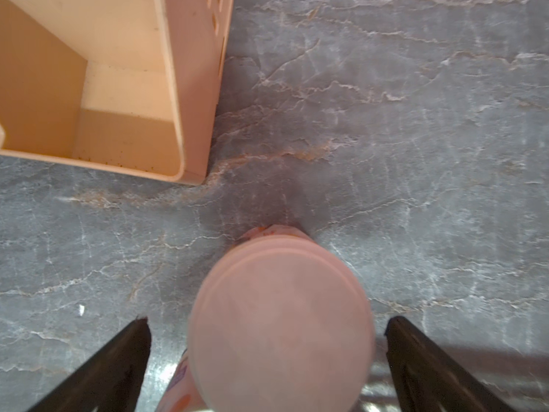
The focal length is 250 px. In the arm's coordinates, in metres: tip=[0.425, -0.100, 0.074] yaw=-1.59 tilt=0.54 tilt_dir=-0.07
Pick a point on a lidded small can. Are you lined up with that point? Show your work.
Lidded small can: at (281, 314)
Going straight down, the gripper lands at: (268, 329)
Error right in the picture ≈ 0.004 m
Error up in the picture ≈ 0.010 m
Picture right, in the arm's axes = (cos(yaw), sin(yaw)) = (cos(-1.59), sin(-1.59)) = (-0.019, -1.000)
Picture up, in the arm's axes = (-sin(yaw), cos(yaw)) = (1.000, -0.019)
Move = error right · picture right + error up · picture up = 0.004 · (-0.019, -1.000) + 0.010 · (1.000, -0.019) = (0.010, -0.004) m
Target = tip + move = (0.425, -0.100) + (0.010, -0.004) = (0.435, -0.104) m
Distance to move = √(0.010² + (-0.004)²) = 0.011 m
Lined up (within 0.02 m)? 0.011 < 0.02, so yes
